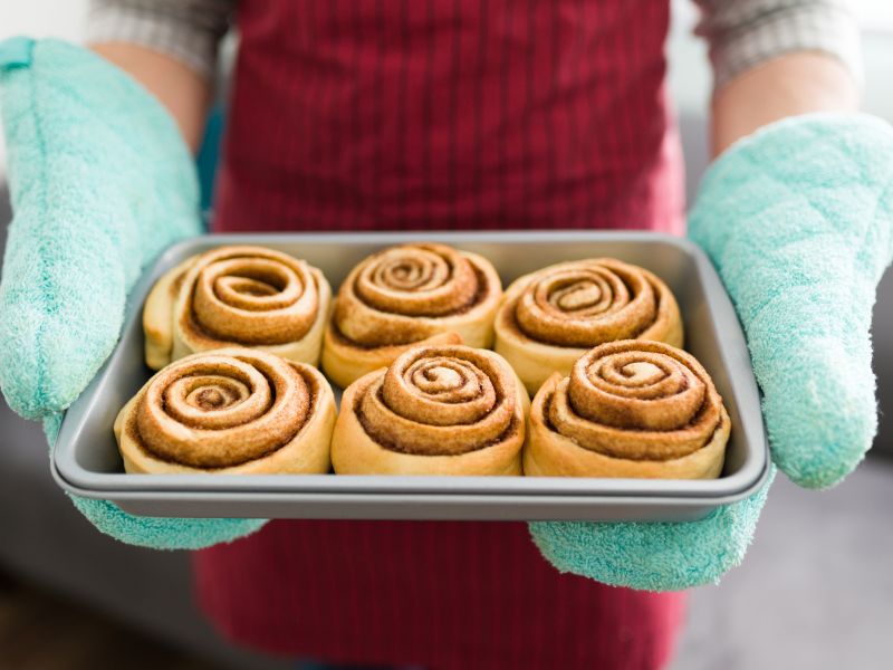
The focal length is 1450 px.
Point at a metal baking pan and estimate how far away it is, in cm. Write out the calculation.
Position in the image: (432, 494)
Edges: (58, 438), (750, 376)
Size in pixels = √((750 - 58)² + (438 - 376)²) = 695 px
Real size ≈ 25.4 cm
Distance = focal length × real size / size in pixels = 1450 × 25.4 / 695 = 53.0 cm
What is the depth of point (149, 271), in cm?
64.9
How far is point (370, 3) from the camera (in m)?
0.680
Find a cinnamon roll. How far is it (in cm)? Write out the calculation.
Position in the image: (230, 418)
Edges: (114, 427), (333, 411)
Size in pixels = √((333 - 114)² + (427 - 411)²) = 220 px
Real size ≈ 8.6 cm
Distance = focal length × real size / size in pixels = 1450 × 8.6 / 220 = 56.7 cm
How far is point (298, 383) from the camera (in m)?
0.590
